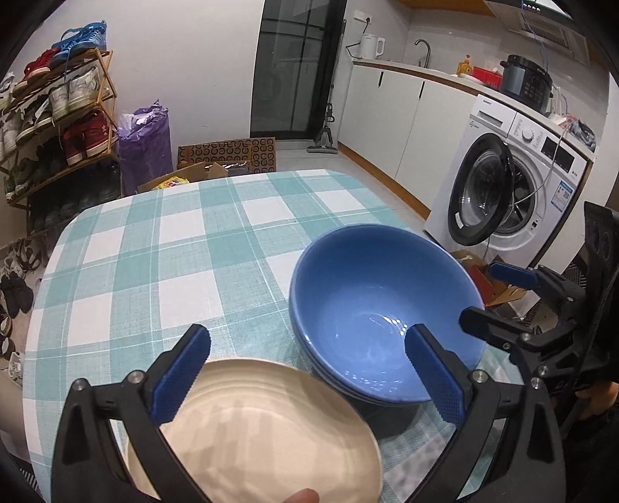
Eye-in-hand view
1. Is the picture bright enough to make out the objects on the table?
Yes, the room is well lit and the objects on the table are easy to make out.
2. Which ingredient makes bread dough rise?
Yeast
3. What is the distance between the camera and the spot seen at x=174, y=248? Tell me briefly.
It's about 0.311 m away.
4. Which sits closer to the camera, the blue bowl seen at x=383, y=313 or the spot at x=211, y=81, in this frame? Tell me briefly.
The blue bowl seen at x=383, y=313 is closest.
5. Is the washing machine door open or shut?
The washing machine door is open.
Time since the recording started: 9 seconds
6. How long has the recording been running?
The recording has been running for 9 seconds.
7. Report the depth value at the cream plate seen at x=252, y=433. Tell me briefly.
Close to 0.157 m.
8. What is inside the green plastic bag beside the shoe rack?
The bag beside the shoe rack is purple, not green, and its contents can't be made out.
